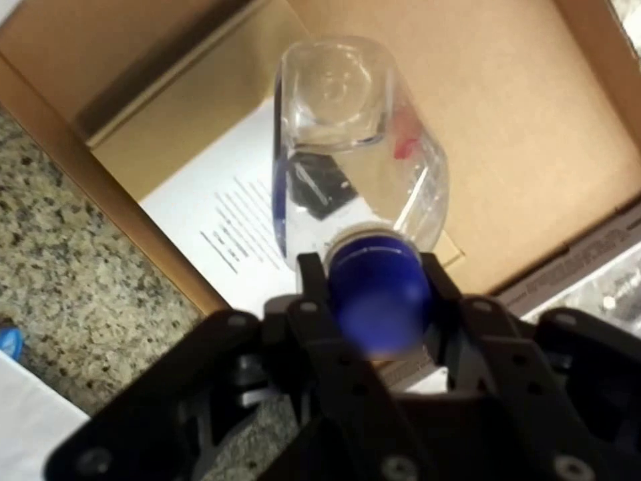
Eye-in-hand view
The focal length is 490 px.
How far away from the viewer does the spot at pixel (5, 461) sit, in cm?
29.9 centimeters
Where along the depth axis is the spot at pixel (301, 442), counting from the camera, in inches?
3.4 inches
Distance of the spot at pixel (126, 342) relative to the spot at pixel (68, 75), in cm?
21.8 centimeters
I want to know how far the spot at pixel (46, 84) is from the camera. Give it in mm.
329 millimeters
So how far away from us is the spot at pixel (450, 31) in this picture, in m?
0.346 meters
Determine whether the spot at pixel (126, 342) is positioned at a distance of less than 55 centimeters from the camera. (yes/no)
yes
